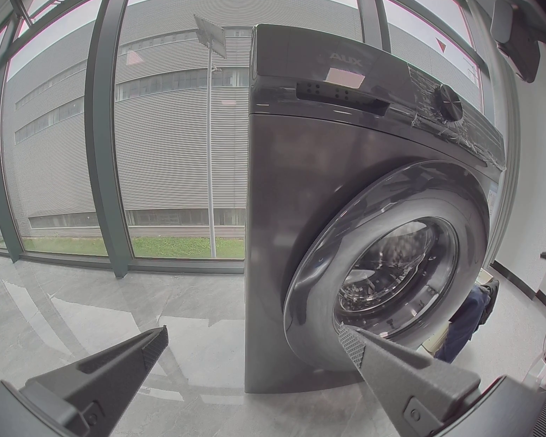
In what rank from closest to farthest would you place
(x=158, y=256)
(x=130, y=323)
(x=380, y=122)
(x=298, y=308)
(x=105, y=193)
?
1. (x=380, y=122)
2. (x=298, y=308)
3. (x=130, y=323)
4. (x=105, y=193)
5. (x=158, y=256)

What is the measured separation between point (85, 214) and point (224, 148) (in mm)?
1007

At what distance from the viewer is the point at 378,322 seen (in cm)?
37.6

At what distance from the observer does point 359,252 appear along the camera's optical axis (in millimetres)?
245

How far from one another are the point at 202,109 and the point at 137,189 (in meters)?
0.572

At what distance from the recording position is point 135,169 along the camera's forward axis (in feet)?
2.759

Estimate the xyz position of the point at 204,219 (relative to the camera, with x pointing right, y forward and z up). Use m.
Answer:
(-0.385, 0.995, 0.000)

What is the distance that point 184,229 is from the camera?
3.276 feet

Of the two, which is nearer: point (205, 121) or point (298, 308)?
point (298, 308)

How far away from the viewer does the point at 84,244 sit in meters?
0.878

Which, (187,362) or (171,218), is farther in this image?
(171,218)

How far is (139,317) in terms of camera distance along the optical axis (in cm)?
62.8

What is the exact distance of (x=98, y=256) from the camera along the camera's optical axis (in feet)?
3.044

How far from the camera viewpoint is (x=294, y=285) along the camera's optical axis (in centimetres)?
23.5

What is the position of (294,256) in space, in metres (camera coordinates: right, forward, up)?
(0.031, 0.257, -0.053)

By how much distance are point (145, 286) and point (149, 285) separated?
2.1 centimetres

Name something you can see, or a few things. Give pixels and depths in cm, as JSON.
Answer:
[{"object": "dark grey washing machine", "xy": [306, 213], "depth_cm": 23.7}]

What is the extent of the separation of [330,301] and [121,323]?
0.890 metres
